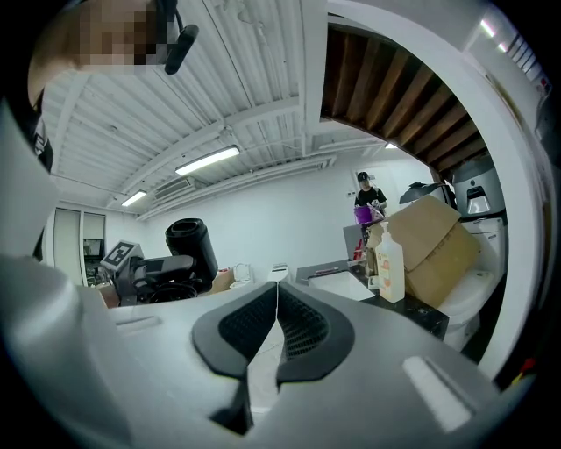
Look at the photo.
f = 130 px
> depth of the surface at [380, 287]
It's roughly 433 millimeters from the lens.
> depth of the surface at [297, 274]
It's roughly 1030 millimeters from the lens.
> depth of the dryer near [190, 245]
It's roughly 189 millimeters from the lens.
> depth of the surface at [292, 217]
It's roughly 2919 millimeters from the lens.
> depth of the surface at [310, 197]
It's roughly 2909 millimeters from the lens.
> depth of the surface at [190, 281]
It's roughly 177 millimeters from the lens.
